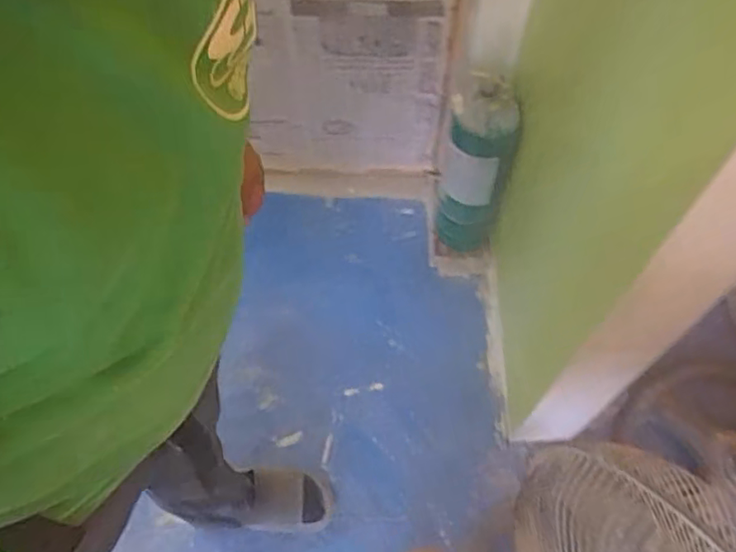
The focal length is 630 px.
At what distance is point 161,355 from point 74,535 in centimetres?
27.8

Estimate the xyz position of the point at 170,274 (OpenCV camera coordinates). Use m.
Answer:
(-0.096, 0.000, 0.311)

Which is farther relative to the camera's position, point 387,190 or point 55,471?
point 387,190

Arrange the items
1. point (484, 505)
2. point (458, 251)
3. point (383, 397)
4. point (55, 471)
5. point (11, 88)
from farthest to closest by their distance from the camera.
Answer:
point (458, 251)
point (383, 397)
point (484, 505)
point (55, 471)
point (11, 88)

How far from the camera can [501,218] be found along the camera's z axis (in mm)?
1378

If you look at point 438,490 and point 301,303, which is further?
point 301,303

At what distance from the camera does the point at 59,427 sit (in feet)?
1.047

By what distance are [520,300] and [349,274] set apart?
441mm

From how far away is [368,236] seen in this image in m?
1.566

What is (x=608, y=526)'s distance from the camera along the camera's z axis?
17.52 inches

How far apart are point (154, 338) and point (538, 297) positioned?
973mm

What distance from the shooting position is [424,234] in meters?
1.562

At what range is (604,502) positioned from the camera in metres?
0.451

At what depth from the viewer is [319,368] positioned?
1.391 m

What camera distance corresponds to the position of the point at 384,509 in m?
1.244

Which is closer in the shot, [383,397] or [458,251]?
[383,397]

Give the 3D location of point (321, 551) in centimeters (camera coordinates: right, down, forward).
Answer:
(-8.8, 52.7, 119.7)

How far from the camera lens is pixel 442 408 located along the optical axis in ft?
4.390

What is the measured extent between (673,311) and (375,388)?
759 millimetres

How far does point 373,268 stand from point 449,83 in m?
0.462

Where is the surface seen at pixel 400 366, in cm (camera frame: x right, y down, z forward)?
(7.3, 20.3, 140.6)

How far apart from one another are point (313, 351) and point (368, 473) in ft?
0.976

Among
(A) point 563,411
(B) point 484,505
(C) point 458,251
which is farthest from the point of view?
(C) point 458,251
